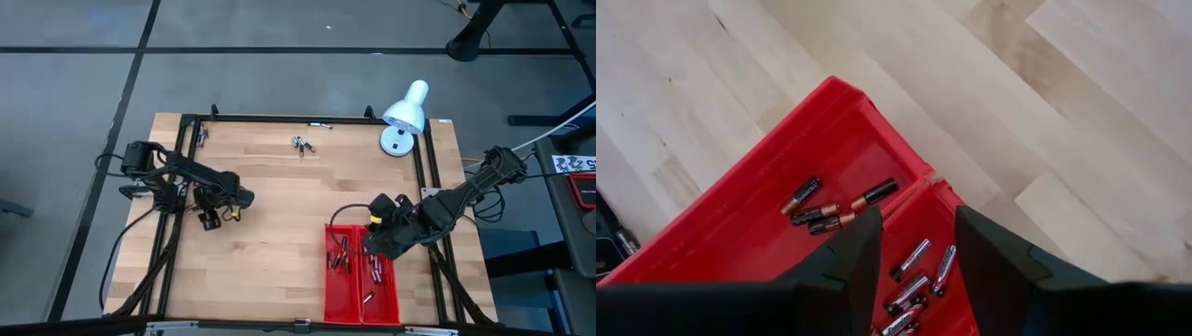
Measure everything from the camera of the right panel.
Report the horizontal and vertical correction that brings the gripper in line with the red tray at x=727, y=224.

Left by 159 millimeters; down by 86 millimeters.

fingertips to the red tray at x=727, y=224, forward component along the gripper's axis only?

138 millimeters.

